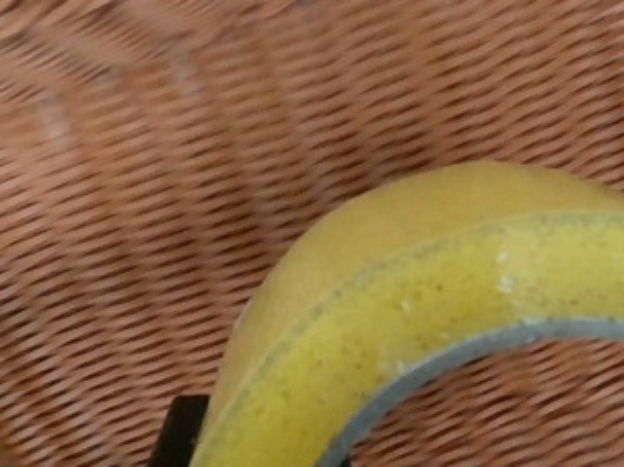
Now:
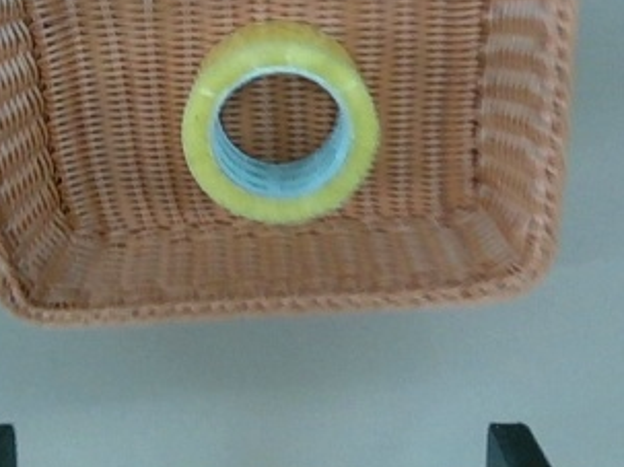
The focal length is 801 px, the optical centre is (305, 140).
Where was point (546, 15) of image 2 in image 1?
out of view
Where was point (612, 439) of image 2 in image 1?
out of view
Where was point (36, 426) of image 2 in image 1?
out of view
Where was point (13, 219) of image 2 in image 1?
out of view
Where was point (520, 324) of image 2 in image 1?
out of view
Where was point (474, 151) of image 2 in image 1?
out of view
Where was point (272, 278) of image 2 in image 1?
out of view
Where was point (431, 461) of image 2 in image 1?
out of view
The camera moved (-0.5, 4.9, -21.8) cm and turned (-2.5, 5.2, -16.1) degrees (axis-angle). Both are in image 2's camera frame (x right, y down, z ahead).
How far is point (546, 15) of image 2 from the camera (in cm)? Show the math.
In image 1: out of view, so can't triangulate
Depth: about 43.7 cm
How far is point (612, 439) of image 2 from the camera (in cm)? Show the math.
In image 1: out of view, so can't triangulate
Depth: about 62.2 cm
